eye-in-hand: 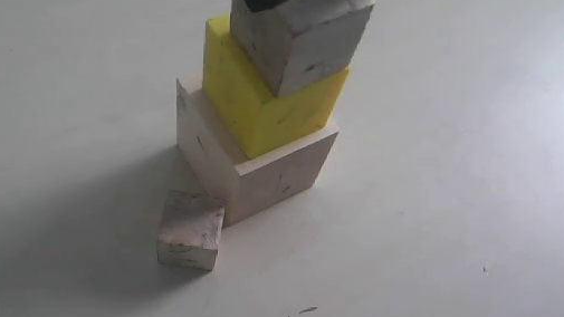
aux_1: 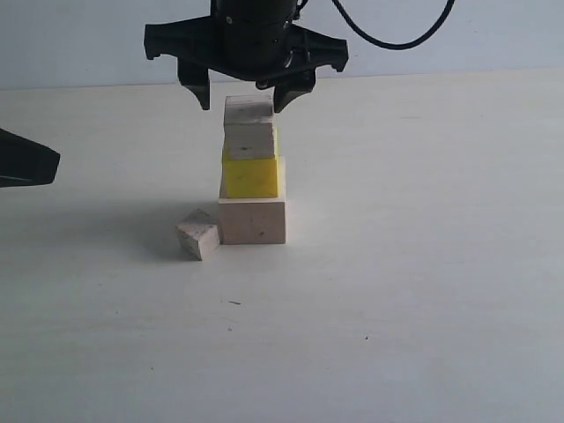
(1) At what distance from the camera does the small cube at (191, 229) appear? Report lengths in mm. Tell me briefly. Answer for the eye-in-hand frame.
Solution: Roughly 359 millimetres from the viewpoint.
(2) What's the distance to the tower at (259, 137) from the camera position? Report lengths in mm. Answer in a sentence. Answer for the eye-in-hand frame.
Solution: The depth is 326 millimetres.
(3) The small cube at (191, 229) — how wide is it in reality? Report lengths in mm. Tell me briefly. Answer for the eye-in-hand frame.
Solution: Something like 39 millimetres.
